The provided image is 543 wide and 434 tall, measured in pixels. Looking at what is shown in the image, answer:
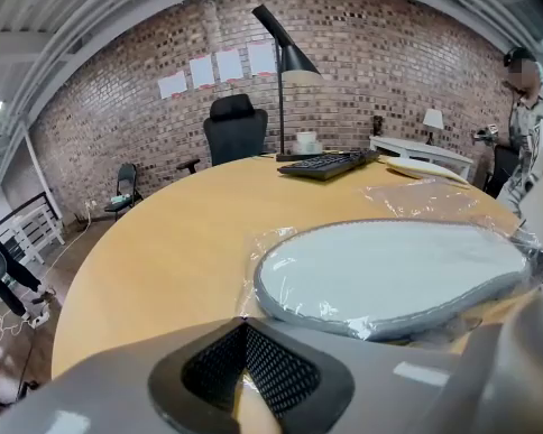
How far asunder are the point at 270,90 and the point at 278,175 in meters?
1.476

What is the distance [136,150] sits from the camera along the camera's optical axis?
5.354 ft

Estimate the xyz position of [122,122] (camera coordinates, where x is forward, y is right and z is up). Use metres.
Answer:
(1.449, -1.707, 1.218)

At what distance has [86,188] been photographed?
1.818 metres

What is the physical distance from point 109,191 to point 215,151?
204.6 cm

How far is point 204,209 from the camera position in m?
0.283

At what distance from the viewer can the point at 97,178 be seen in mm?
1756

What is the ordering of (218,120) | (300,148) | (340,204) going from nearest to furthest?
(340,204) → (300,148) → (218,120)

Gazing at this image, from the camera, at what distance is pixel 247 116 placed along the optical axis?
4.041ft

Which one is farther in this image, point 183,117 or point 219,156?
point 183,117

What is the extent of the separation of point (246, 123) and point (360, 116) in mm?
1129

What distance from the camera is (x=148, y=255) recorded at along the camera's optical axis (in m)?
0.174

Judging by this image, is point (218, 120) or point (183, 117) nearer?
point (218, 120)

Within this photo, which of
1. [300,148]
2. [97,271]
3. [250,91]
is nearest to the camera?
[97,271]

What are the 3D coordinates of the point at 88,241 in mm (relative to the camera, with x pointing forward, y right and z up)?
(1568, -2625, -277)

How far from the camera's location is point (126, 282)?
0.436 ft

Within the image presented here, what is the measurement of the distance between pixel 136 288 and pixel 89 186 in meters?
3.302

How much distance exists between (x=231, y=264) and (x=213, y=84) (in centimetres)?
187.1

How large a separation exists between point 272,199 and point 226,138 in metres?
1.215

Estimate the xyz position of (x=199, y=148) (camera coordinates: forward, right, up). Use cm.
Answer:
(167.2, -75.3, 76.0)

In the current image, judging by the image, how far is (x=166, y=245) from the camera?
0.629ft

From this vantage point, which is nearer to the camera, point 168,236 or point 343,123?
point 168,236

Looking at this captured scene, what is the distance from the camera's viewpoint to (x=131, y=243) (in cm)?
19.8
